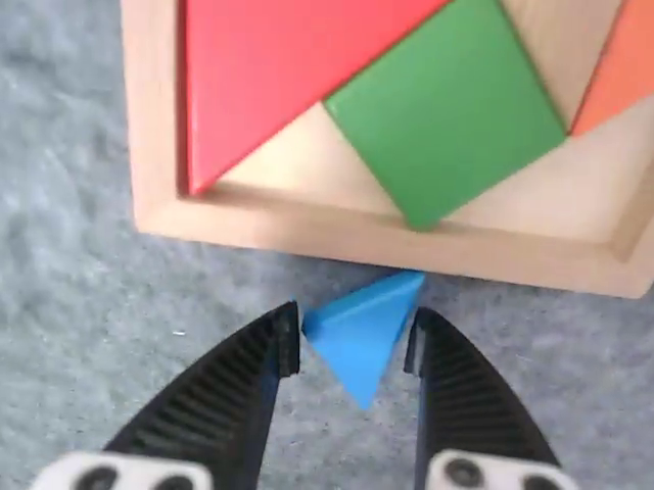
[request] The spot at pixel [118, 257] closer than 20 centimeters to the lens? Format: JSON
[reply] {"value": true}
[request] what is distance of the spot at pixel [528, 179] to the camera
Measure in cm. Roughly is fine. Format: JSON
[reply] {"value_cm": 10}
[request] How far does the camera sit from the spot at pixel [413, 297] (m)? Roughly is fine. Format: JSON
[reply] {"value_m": 0.11}
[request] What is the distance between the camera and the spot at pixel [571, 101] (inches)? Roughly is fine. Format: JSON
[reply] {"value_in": 3}
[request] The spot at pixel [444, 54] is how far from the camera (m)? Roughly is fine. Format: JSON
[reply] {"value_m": 0.08}
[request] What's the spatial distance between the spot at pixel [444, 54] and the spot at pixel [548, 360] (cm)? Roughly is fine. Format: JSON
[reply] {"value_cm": 9}
